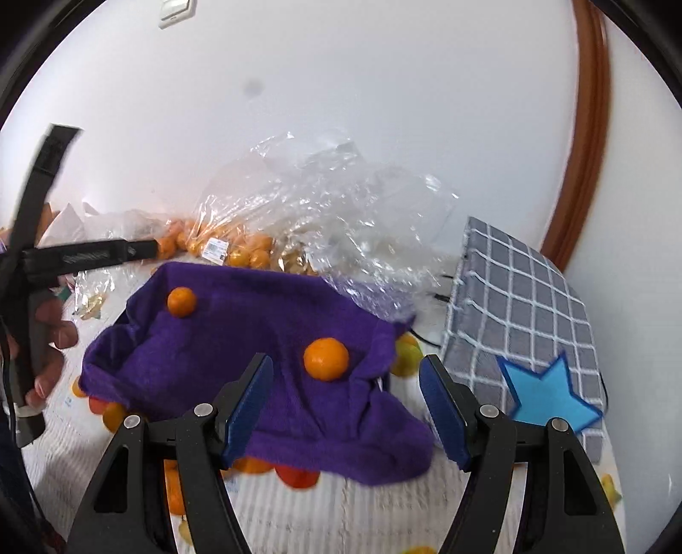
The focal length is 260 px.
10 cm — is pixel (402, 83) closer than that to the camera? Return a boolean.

false

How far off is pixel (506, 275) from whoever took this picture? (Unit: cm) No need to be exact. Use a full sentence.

Pixel (506, 275) sits 31 cm from the camera.

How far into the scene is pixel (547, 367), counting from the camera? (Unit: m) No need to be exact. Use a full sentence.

Pixel (547, 367) is at a depth of 0.24 m.

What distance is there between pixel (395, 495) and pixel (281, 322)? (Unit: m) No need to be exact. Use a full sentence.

In the real scene, pixel (395, 495) and pixel (281, 322) are separated by 0.23 m, point to point.

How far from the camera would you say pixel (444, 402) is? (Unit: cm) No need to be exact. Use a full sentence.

The camera sees pixel (444, 402) at a depth of 8 cm.

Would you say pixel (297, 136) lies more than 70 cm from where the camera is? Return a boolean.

false

